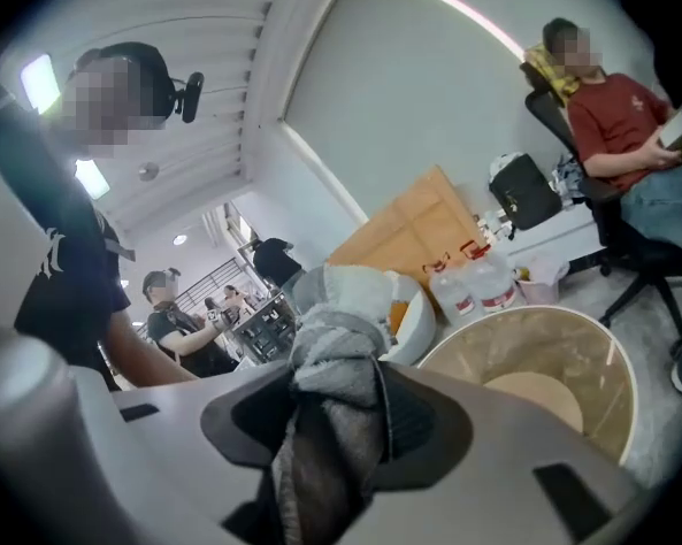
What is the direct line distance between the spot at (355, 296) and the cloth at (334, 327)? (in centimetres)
2.4 cm
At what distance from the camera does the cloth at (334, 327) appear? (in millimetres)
94 mm
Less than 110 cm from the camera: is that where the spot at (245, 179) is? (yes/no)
No
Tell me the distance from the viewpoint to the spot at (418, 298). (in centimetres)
123.3 cm
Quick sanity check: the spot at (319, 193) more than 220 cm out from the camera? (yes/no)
No
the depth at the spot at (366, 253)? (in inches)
68.9 in
